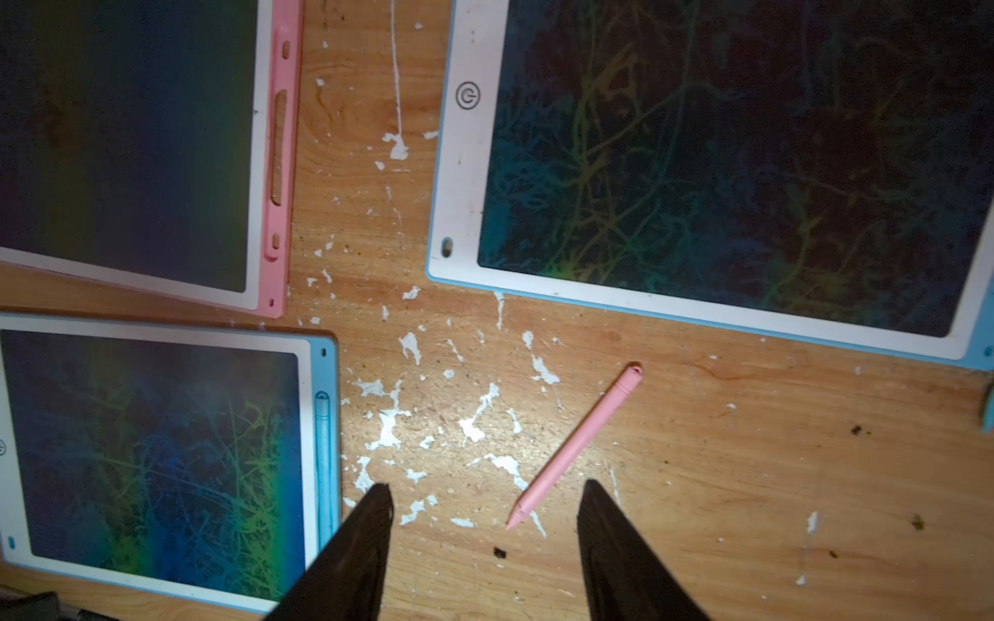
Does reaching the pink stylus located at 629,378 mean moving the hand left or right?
Right.
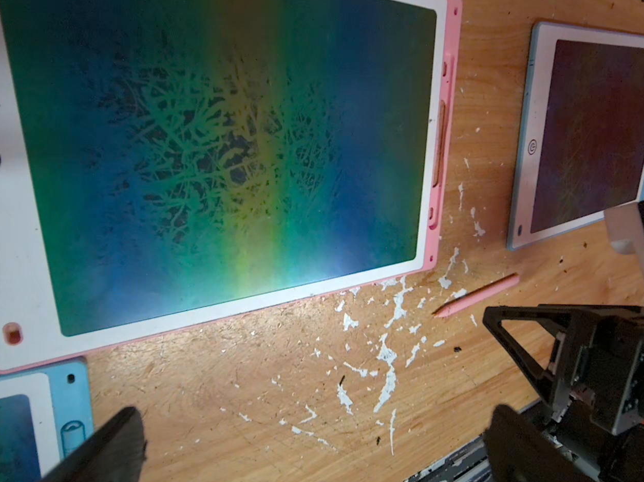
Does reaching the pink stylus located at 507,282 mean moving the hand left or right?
Right.
